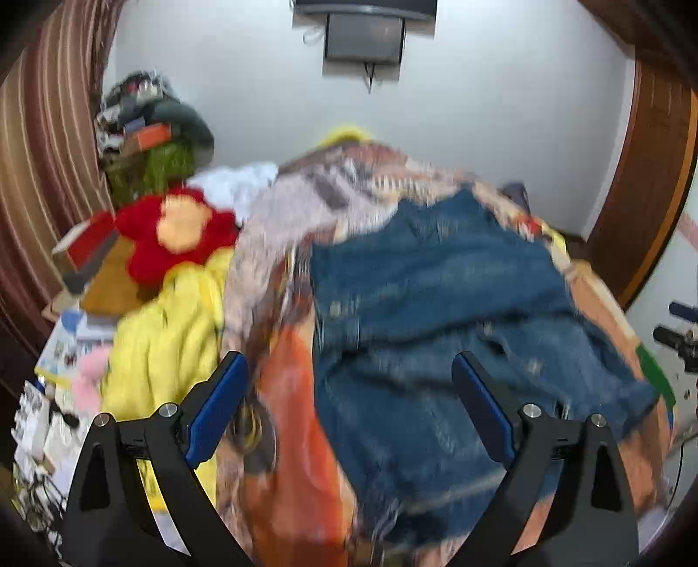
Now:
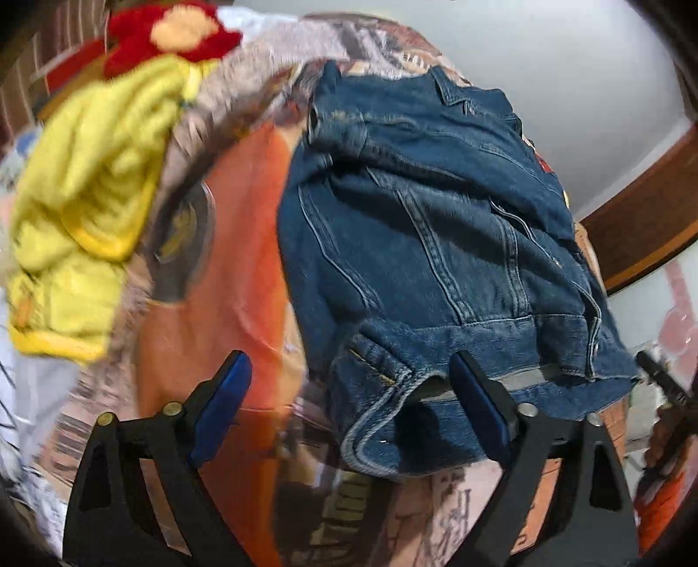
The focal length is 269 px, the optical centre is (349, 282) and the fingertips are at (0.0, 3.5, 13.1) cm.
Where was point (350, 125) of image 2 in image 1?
[345, 321]
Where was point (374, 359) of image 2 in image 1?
[383, 495]
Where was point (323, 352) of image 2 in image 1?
[362, 491]
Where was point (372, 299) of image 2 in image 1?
[385, 454]
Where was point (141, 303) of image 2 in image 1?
[236, 474]
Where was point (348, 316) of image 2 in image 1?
[371, 470]
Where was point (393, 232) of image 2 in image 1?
[396, 396]
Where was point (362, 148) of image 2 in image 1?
[359, 340]
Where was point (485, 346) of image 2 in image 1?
[467, 467]
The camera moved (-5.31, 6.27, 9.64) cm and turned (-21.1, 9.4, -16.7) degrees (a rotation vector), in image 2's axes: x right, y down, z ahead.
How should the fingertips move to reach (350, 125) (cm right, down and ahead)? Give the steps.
Same point in image 1: (345, 321)
Lens distortion: too large to triangulate
Estimated depth ≈ 21.5 cm
Right of the camera ≈ 0.1 cm
Down from the camera ≈ -14.3 cm
From the fingertips = (right, down, depth) - fingertips = (0.1, -14.3, 21.5) - (0.0, 3.5, 13.1) = (0.1, -17.8, 8.4) cm
Between the fingers? no
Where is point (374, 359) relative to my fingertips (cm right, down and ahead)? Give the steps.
Same point in image 1: (383, 495)
Lens distortion: too large to triangulate
Estimated depth ≈ 10.6 cm
Right of the camera ≈ 1.0 cm
Down from the camera ≈ 3.2 cm
From the fingertips = (right, down, depth) - fingertips = (1.0, 3.2, 10.6) - (0.0, 3.5, 13.1) = (1.0, -0.3, -2.5) cm
Between the fingers? yes
